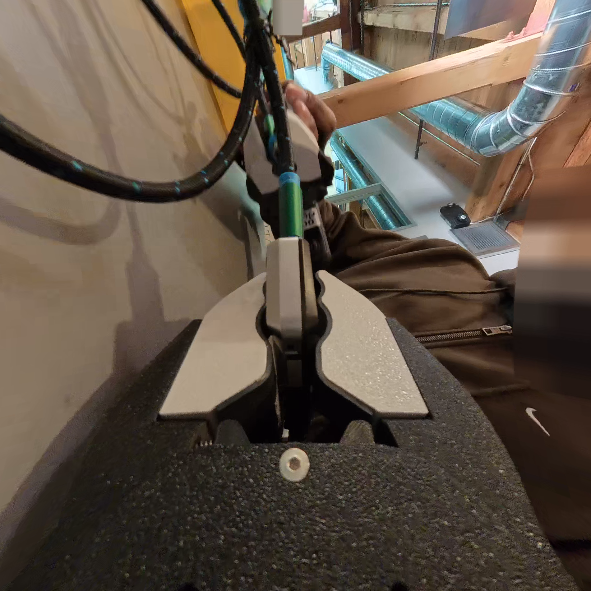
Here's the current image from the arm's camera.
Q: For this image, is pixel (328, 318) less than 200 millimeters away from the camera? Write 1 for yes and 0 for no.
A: 1
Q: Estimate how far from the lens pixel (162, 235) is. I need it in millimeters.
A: Around 136 millimeters
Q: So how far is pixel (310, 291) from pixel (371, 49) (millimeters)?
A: Around 6749 millimeters
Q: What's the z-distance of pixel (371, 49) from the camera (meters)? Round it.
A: Around 4.74 meters
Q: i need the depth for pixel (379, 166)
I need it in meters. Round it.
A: Around 3.50 meters
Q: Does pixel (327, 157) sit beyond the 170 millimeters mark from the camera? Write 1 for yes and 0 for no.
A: 1
